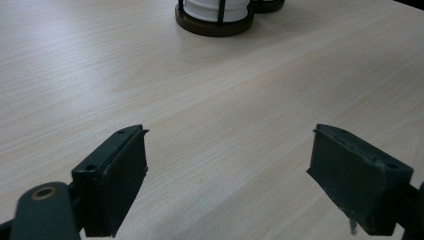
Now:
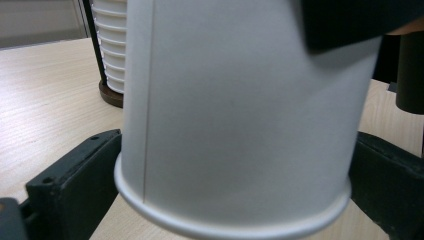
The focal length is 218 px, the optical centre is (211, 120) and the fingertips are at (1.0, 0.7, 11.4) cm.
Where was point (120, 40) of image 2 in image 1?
out of view
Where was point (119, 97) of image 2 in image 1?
[200, 24]
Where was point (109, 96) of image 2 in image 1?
[186, 21]
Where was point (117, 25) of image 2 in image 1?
out of view
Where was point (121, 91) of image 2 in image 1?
[204, 18]
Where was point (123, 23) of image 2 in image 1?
out of view
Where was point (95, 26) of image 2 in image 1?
out of view
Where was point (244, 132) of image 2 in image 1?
out of view
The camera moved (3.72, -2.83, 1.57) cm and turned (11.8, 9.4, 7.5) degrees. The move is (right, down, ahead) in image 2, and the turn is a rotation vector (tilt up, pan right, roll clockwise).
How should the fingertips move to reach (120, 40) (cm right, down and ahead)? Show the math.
In image 1: out of view, so can't triangulate
Depth by eye ≈ 22.8 cm
Right of the camera ≈ -9.7 cm
Down from the camera ≈ -8.4 cm
Offset = (right, down, depth) - fingertips = (-9.7, -8.4, 22.8) - (1.0, 0.7, 11.4) = (-10.7, -9.1, 11.4) cm
If I closed now, would that point be between the fingertips? no
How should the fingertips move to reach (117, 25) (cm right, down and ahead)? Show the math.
In image 1: out of view, so can't triangulate
Depth by eye ≈ 22.0 cm
Right of the camera ≈ -9.6 cm
Down from the camera ≈ -9.7 cm
Offset = (right, down, depth) - fingertips = (-9.6, -9.7, 22.0) - (1.0, 0.7, 11.4) = (-10.6, -10.4, 10.6) cm
If I closed now, would that point be between the fingertips? no
